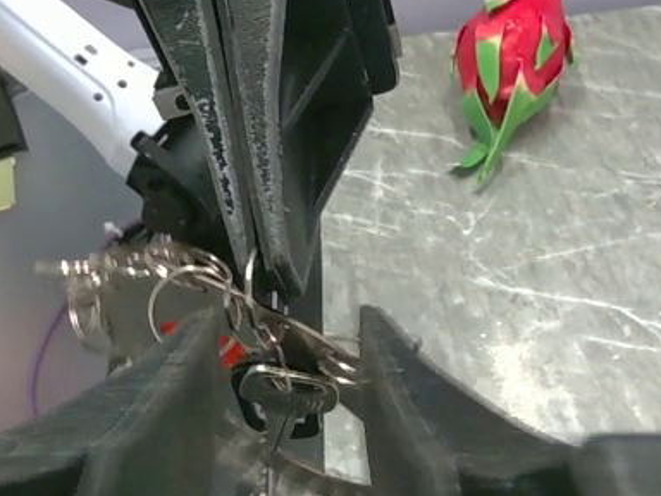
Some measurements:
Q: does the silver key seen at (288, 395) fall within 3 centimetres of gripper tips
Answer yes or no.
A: Yes
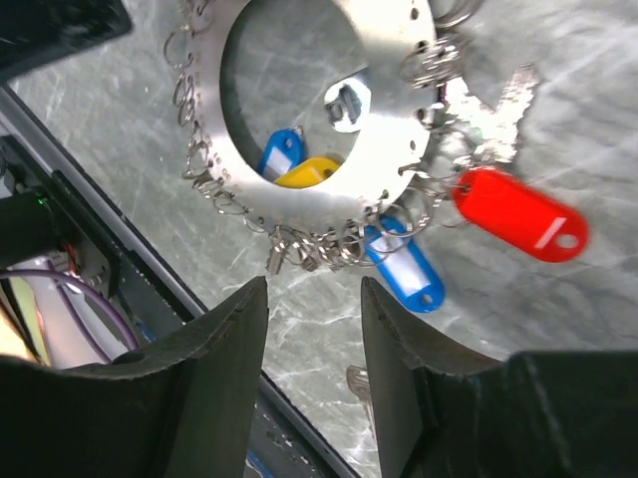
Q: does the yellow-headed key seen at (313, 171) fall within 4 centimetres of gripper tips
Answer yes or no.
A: No
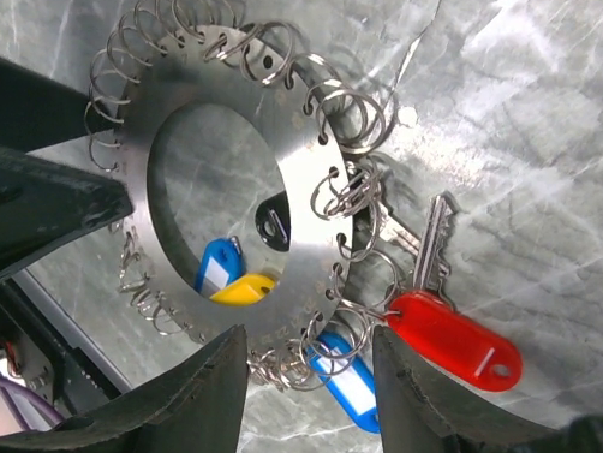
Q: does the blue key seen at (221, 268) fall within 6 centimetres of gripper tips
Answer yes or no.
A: No
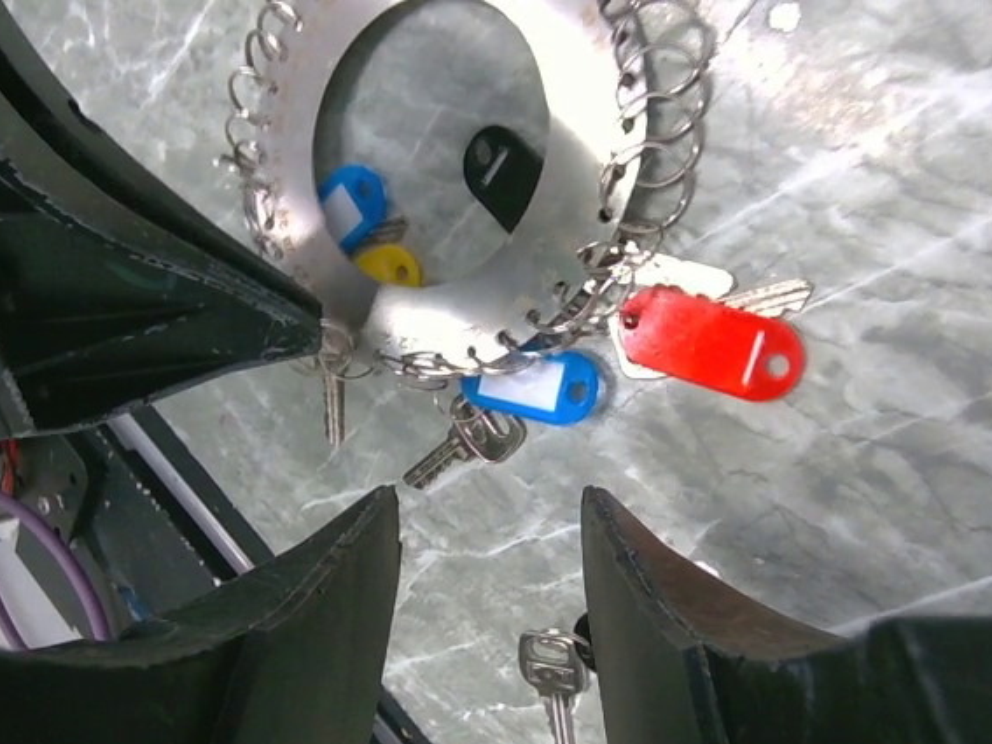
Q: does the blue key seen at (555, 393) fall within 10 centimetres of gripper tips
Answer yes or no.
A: Yes
